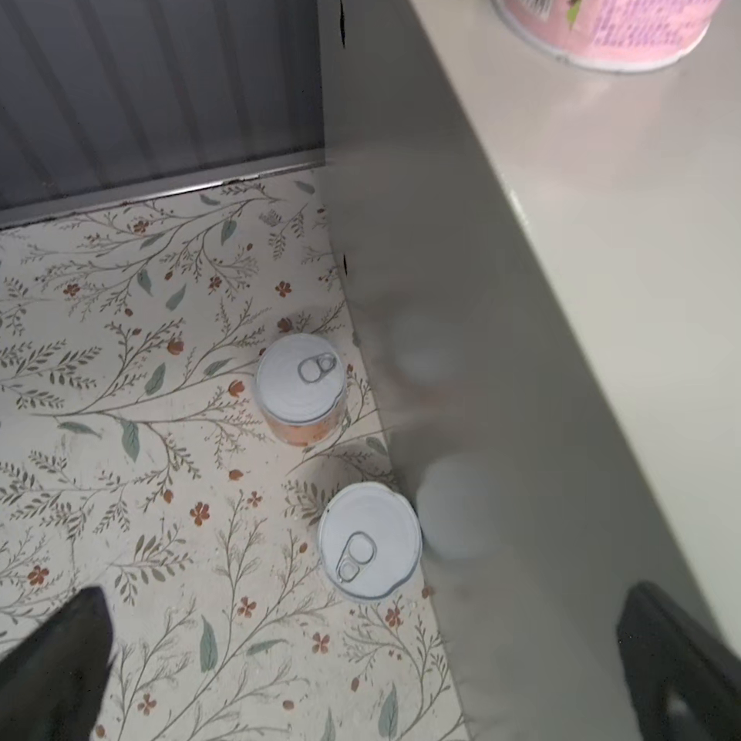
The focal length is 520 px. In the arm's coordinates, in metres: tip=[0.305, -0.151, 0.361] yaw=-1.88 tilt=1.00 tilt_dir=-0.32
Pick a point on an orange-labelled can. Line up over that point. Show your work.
Orange-labelled can: pixel (301, 386)
Going straight down, the gripper lands at: (354, 641)
Error right in the picture ≈ -0.042 m
Error up in the picture ≈ 0.168 m
Picture right, in the arm's axes = (cos(yaw), sin(yaw)) = (cos(-1.88), sin(-1.88)) = (-0.304, -0.953)
Picture up, in the arm's axes = (-sin(yaw), cos(yaw)) = (0.953, -0.304)
Move = error right × picture right + error up × picture up = -0.042 × (-0.304, -0.953) + 0.168 × (0.953, -0.304) = (0.173, -0.011) m
New position = tip + move = (0.305, -0.151) + (0.173, -0.011) = (0.478, -0.162) m
Distance to move = √(0.173² + (-0.011)²) = 0.173 m
Already lined up (within 0.02 m)? 0.173 ≥ 0.02, so no
